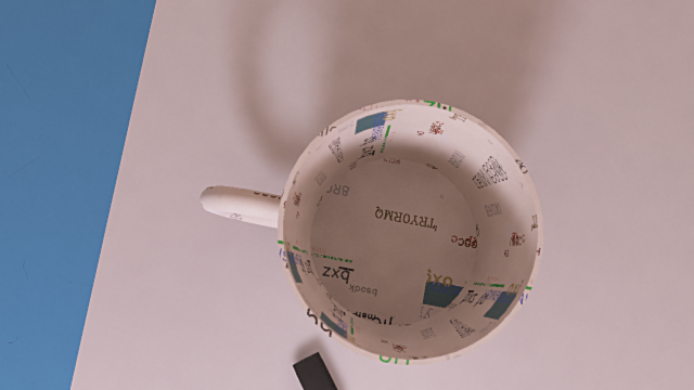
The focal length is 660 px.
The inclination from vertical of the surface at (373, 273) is 90 degrees.
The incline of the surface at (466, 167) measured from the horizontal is 83 degrees.
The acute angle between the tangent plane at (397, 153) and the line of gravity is 8 degrees.
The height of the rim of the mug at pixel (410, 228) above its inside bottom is 7.0 centimeters.
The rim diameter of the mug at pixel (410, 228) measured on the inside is 9.3 centimeters.
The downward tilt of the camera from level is 83 degrees.
